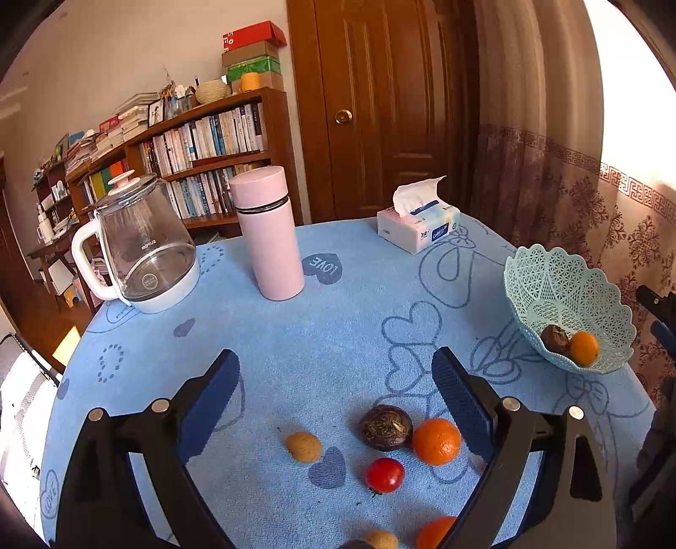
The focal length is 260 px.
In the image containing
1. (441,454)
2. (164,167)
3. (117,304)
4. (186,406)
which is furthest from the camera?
(164,167)

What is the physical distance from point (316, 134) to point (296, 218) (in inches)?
16.29

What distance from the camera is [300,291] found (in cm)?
34.6

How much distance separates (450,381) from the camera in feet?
0.295

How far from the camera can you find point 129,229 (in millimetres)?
278

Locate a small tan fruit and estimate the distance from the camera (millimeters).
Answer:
(303,446), 166 millimeters

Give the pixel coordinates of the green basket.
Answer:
[566,296]

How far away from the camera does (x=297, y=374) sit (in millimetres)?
244

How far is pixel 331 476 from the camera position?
0.161 m

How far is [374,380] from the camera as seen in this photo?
0.233 meters

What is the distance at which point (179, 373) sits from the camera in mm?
240

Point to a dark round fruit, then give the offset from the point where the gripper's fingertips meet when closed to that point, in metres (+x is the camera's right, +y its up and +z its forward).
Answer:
(387, 427), offset (0.039, -0.078, 0.041)

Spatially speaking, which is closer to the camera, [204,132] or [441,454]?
[441,454]

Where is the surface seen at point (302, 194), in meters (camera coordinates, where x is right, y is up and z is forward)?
(-0.165, 0.416, 1.226)

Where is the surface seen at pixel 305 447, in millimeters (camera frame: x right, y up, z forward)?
(-23, -127, 165)

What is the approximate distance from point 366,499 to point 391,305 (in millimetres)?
219

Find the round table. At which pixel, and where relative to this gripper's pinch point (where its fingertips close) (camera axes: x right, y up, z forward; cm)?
(330, 338), offset (-0.6, -3.0, 14.8)

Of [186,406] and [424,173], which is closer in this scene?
[186,406]

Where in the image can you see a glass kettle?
(142, 249)

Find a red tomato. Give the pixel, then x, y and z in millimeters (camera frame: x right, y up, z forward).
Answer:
(385, 474), at (35, -138, 142)

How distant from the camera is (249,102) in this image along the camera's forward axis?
81.6 cm

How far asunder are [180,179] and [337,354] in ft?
3.994

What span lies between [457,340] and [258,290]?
264 millimetres
